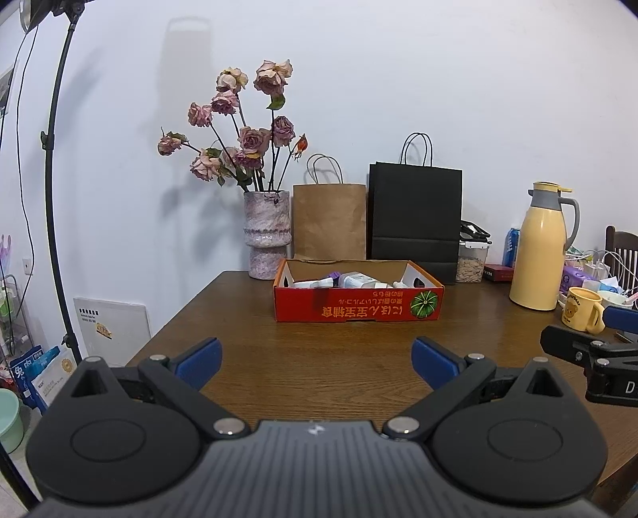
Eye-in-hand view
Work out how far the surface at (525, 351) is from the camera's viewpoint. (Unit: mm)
411 mm

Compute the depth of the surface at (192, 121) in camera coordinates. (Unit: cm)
63.8 cm

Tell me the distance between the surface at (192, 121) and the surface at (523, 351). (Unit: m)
0.877 m

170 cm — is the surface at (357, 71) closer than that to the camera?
Yes

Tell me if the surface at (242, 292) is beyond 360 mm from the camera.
Yes

